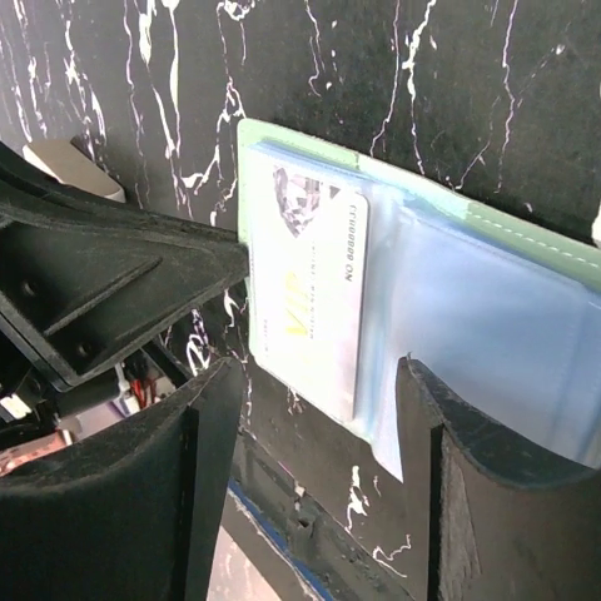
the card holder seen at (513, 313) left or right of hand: Right.
